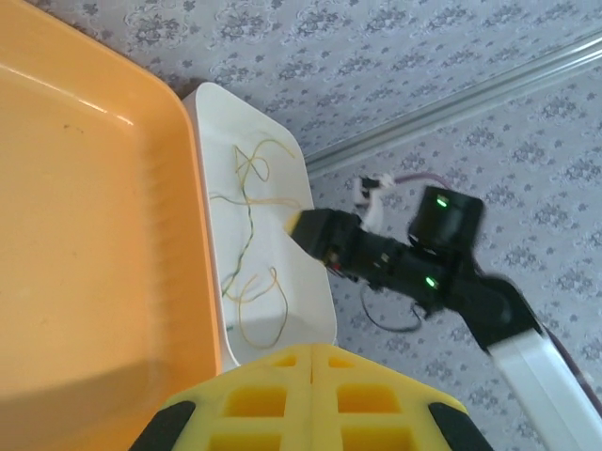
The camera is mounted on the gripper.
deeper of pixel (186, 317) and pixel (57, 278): pixel (186, 317)
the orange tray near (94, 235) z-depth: 35.0cm
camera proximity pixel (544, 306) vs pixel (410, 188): pixel (544, 306)
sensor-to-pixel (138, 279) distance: 37.7cm
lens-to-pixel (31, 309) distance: 28.8cm
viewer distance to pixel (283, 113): 60.5cm
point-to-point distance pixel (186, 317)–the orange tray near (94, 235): 11.8cm
